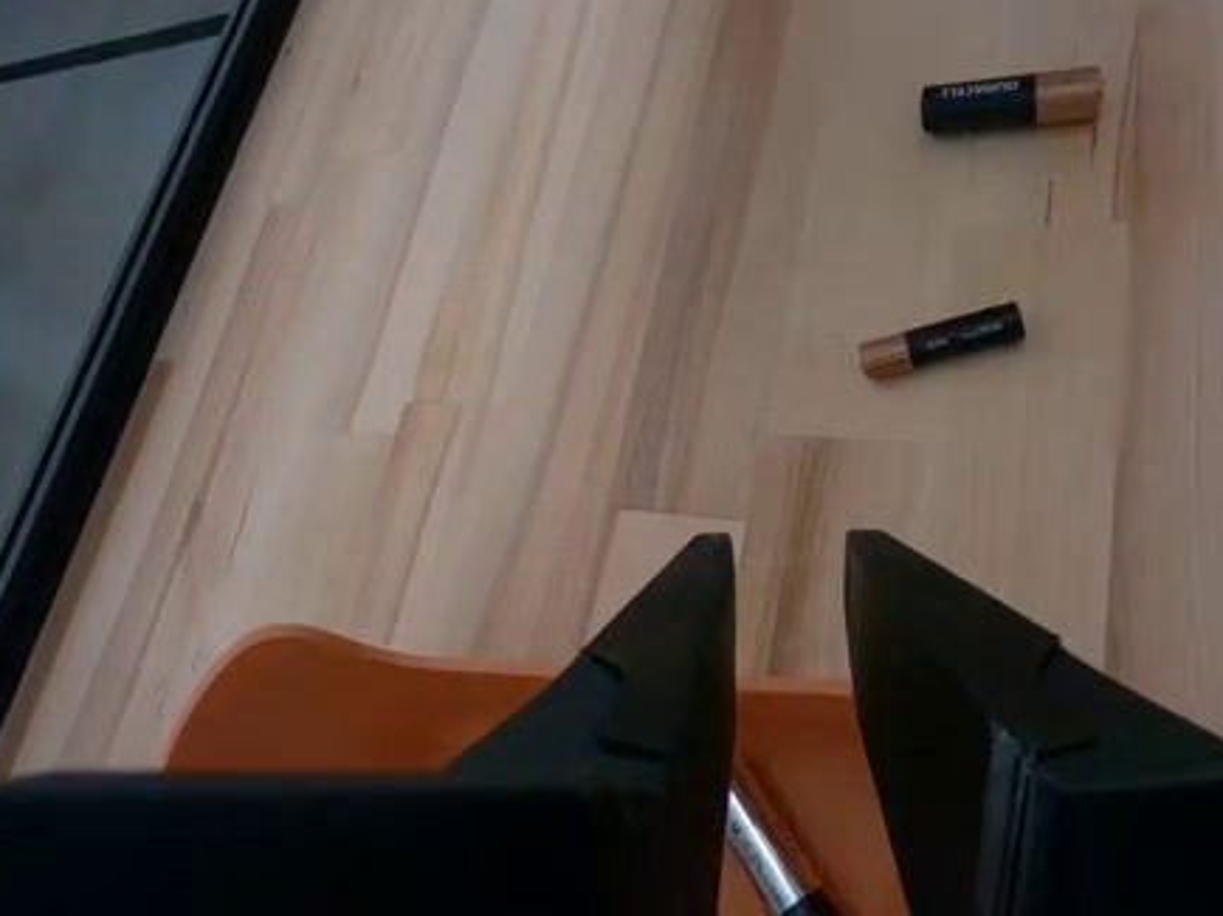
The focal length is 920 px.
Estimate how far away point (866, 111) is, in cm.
28.8
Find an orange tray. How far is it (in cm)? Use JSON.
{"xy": [314, 703], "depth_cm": 21.8}
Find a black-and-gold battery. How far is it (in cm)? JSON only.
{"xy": [1021, 100], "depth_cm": 25.3}
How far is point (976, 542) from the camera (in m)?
0.23
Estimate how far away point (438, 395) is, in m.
0.32
